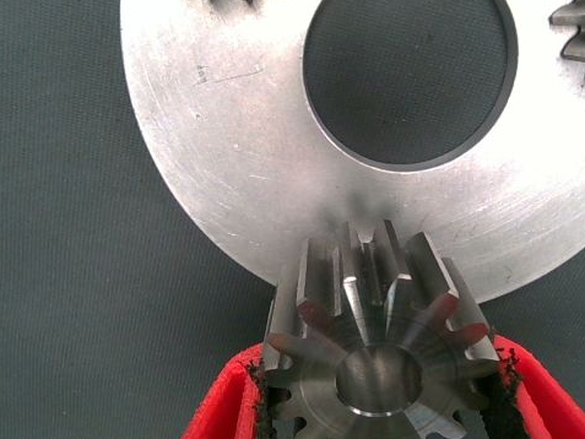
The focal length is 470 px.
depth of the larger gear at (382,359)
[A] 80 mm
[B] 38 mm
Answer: A
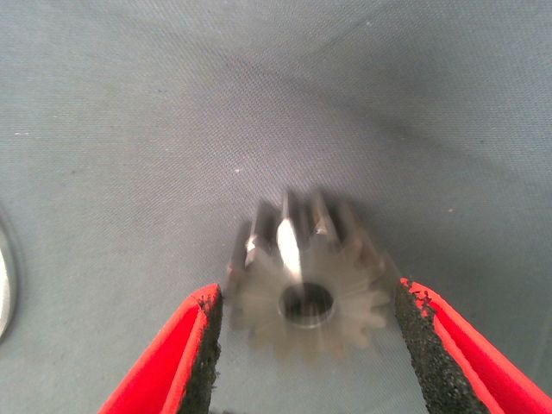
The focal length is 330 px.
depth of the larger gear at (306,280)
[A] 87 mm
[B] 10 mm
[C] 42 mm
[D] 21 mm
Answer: A
